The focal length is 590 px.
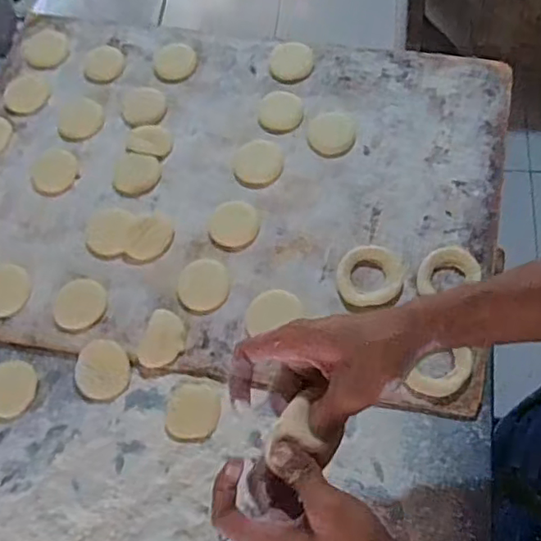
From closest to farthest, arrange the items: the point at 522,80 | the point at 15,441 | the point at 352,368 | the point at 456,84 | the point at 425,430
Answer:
the point at 352,368, the point at 425,430, the point at 15,441, the point at 456,84, the point at 522,80

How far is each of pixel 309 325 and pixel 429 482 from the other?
0.207 meters

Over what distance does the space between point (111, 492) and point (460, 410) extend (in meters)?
0.317

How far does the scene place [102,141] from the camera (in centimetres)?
70.4

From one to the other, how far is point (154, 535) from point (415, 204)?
1.300 feet

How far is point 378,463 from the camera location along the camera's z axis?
1.662ft

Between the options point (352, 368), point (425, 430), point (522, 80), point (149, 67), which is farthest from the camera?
point (522, 80)

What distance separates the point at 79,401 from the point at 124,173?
0.249 metres

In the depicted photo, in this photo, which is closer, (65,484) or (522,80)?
(65,484)

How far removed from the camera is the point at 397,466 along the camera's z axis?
1.651 ft

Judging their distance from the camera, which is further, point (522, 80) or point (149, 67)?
point (522, 80)

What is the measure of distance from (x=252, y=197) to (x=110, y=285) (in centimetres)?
17.0

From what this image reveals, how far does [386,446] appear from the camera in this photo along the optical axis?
51.2 centimetres

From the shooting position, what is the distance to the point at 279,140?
2.179ft

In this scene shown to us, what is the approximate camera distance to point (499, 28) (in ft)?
5.414

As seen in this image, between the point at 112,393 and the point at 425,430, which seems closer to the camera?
the point at 425,430

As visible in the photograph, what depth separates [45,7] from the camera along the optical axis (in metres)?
2.233

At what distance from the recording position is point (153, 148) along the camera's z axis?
685mm

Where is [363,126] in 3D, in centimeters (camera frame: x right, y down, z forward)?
(10.5, -15.6, 65.2)

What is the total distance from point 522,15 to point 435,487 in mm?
1573

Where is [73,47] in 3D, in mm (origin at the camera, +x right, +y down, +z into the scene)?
(-234, -270, 785)

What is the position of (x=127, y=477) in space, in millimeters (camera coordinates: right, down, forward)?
(-124, 186, 542)

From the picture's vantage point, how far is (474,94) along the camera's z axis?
0.650m
